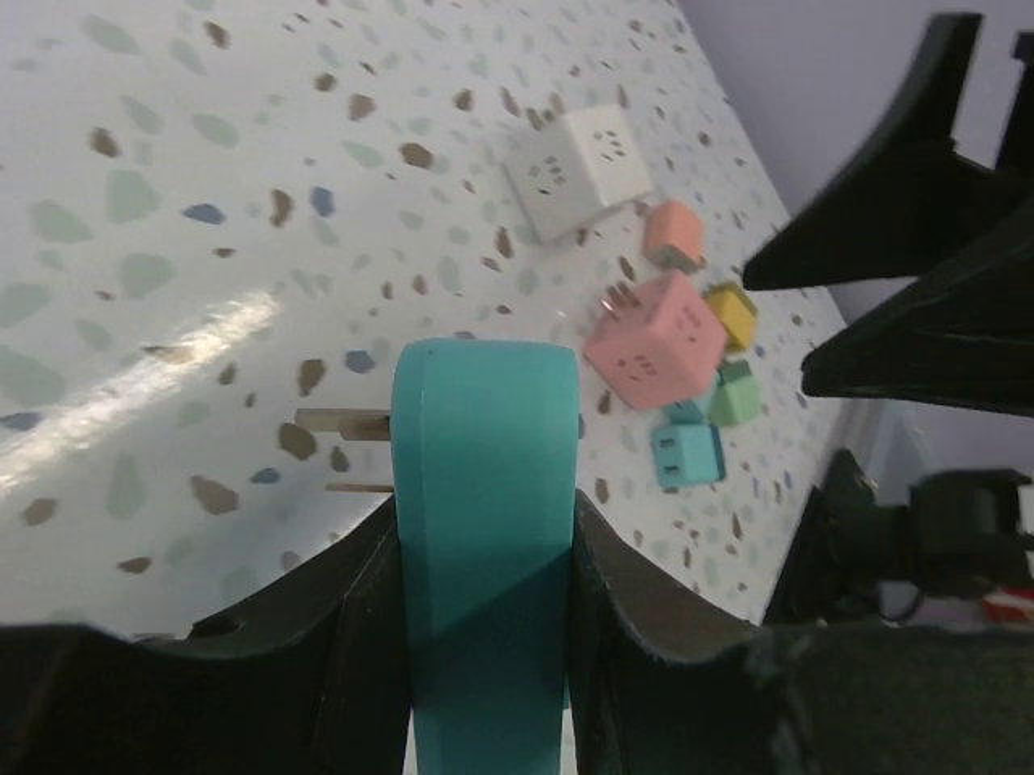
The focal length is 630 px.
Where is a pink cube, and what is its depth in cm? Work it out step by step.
Position in the image: (658, 347)
Edges: (611, 388), (708, 308)
Size in pixels = √((708 - 611)² + (388 - 308)²) = 126 px
Physical size ≈ 8.0 cm
Depth = focal length · physical size / size in pixels = 630 · 8.0 / 126 = 40.0 cm
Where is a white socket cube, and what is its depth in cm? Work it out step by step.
Position in the image: (579, 168)
Edges: (519, 195), (634, 142)
Size in pixels = √((634 - 519)² + (195 - 142)²) = 127 px
Physical size ≈ 7.7 cm
Depth = focal length · physical size / size in pixels = 630 · 7.7 / 127 = 38.2 cm
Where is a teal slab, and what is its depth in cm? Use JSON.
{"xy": [482, 410], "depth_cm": 10.5}
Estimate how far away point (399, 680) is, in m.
0.108
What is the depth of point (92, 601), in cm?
21.6
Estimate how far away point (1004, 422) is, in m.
0.703
